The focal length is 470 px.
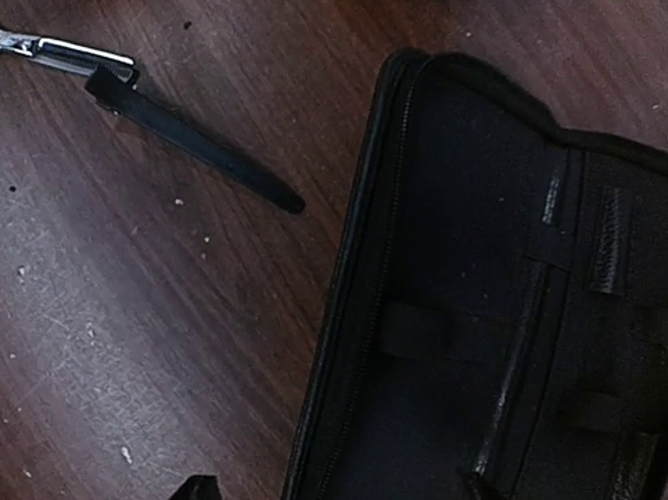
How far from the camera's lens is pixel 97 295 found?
0.658 feet

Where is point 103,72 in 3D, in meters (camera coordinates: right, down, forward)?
(-0.104, -0.080, 0.184)

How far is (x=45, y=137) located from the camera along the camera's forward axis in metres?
0.202

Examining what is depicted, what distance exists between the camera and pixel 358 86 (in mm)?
213

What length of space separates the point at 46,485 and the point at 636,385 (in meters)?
0.308

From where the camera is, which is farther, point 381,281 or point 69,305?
point 69,305

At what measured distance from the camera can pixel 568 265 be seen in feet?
0.674

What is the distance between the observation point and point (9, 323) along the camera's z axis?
19.6 centimetres

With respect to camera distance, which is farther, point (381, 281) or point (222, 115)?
point (222, 115)

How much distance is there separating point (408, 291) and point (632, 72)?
198mm

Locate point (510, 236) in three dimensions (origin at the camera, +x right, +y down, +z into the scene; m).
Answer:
(0.079, -0.006, 0.201)

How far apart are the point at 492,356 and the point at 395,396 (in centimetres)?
5.0

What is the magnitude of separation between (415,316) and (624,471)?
0.502 ft

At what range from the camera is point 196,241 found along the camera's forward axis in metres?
0.205

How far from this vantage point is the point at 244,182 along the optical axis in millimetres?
204

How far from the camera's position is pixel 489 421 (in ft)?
0.647

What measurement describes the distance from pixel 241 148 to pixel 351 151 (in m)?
0.050

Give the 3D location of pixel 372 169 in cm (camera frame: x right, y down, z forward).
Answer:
(1.4, -2.9, 16.6)

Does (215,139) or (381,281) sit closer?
(381,281)

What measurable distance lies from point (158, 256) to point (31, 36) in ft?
0.483

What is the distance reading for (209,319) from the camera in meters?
0.204

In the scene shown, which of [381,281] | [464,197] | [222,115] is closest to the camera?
[381,281]

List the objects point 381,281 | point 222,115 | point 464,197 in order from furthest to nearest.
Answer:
point 222,115 > point 464,197 > point 381,281
